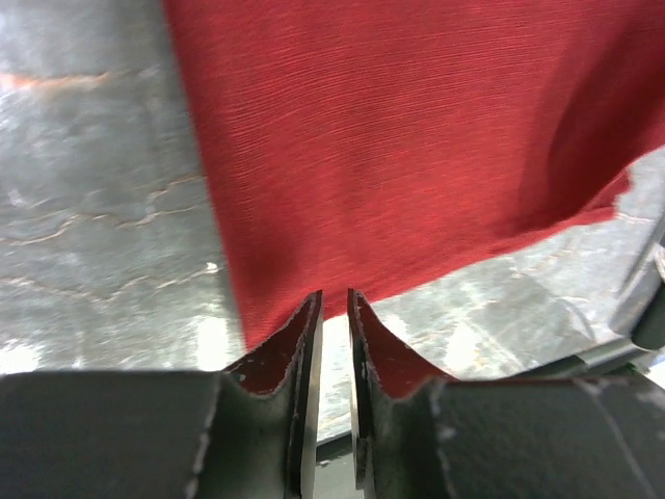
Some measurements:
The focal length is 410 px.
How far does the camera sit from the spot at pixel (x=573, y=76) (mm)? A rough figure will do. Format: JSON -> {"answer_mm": 190}
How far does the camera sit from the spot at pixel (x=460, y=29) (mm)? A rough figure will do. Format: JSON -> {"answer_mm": 147}
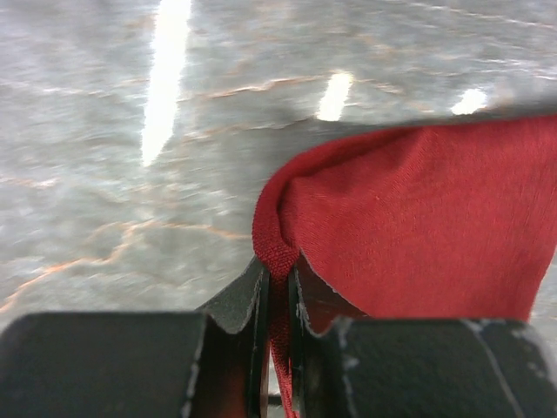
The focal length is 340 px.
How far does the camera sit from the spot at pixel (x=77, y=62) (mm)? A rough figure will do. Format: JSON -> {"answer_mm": 160}
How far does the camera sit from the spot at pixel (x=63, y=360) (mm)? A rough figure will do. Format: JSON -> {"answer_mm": 31}
